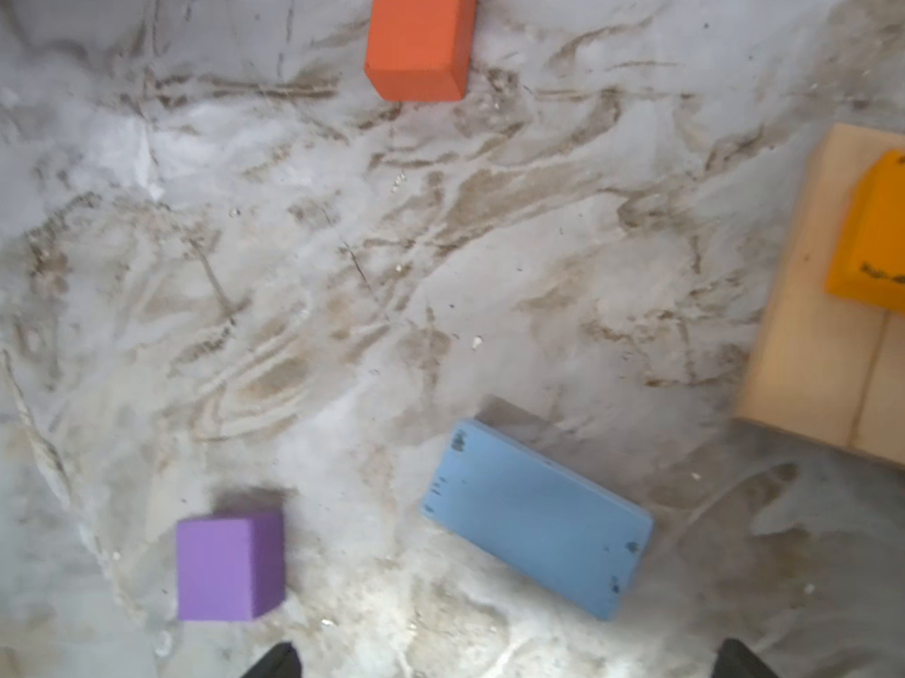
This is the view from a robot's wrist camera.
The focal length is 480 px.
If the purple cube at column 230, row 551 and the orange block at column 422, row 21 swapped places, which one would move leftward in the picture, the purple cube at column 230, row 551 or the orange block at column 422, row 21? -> the orange block
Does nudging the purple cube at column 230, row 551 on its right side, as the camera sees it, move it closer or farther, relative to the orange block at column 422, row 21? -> farther
